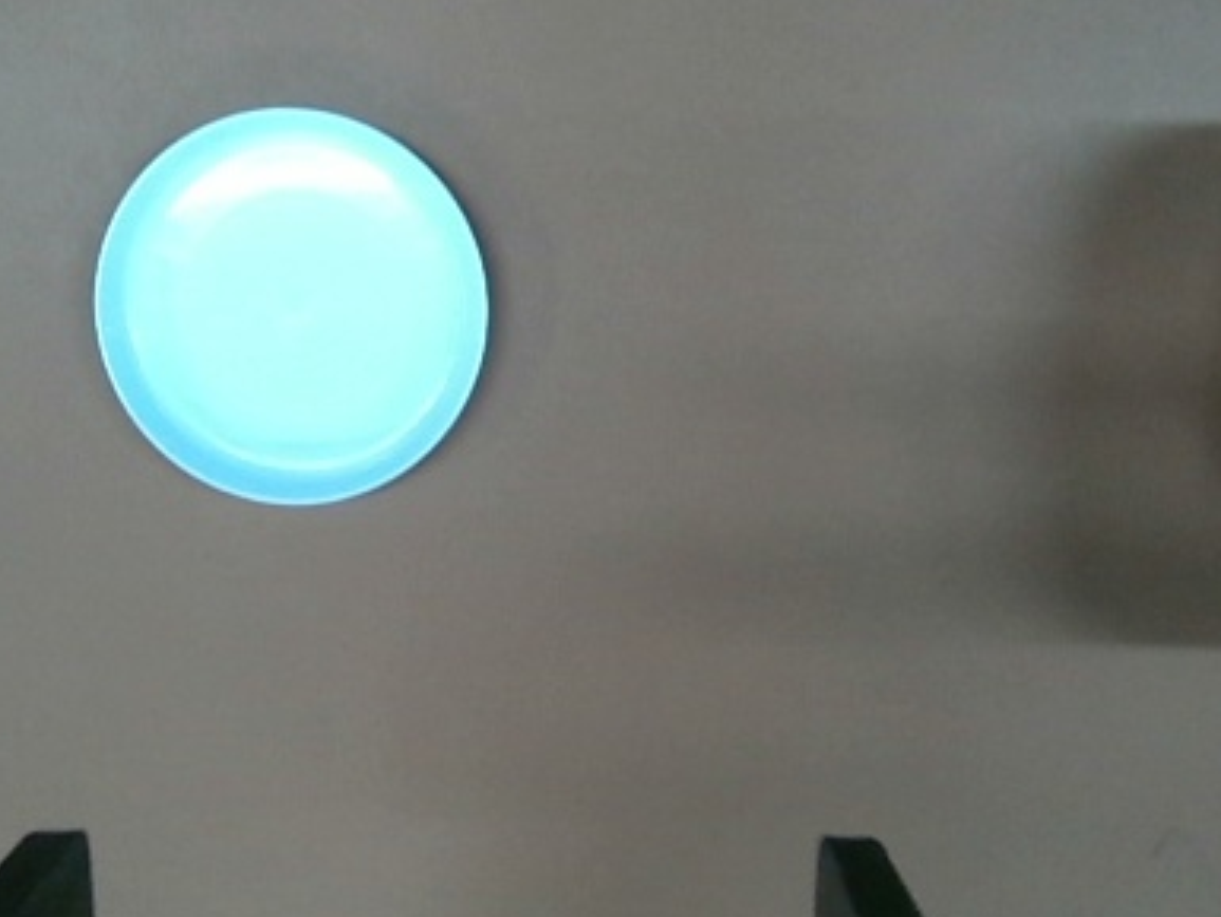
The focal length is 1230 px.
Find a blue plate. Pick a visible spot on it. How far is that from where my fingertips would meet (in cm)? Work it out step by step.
Where the fingertips would meet: pixel (453, 906), depth ≈ 16.4 cm
Blue plate: pixel (290, 303), depth ≈ 59.0 cm
Forward = object depth − fingertip depth = 59.0 − 16.4 = 42.6 cm
Right of the fingertips ≈ -10.5 cm
Down from the fingertips ≈ -12.9 cm
Total distance = √(forward² + right² + down²) = √(42.6² + (-10.5)² + (-12.9)²) = 45.7 cm
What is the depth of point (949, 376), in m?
0.599
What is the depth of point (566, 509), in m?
0.611
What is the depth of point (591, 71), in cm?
57.6
